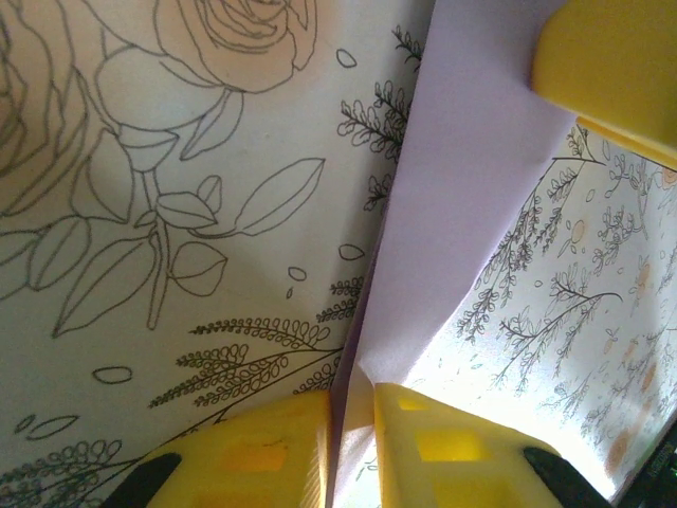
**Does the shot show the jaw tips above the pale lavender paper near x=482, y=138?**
No.

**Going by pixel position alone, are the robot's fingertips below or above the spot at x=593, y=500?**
The robot's fingertips appear above the spot at x=593, y=500 in the image.

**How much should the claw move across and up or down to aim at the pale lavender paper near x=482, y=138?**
Go 3 centimeters right and 6 centimeters up.

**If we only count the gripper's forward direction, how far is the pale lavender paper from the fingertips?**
Around 2 centimeters to go.

